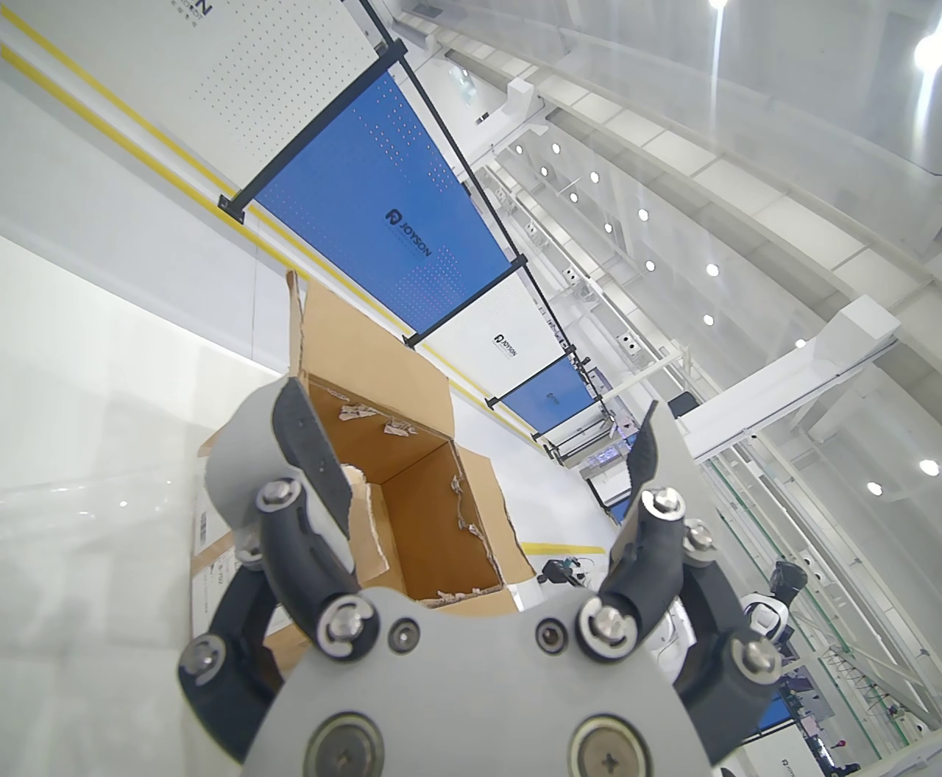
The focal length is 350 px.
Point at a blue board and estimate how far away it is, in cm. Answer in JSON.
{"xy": [371, 193], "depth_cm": 196.6}
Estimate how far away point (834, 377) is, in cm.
566.2
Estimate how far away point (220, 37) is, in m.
1.29
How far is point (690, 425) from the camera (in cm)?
636.8
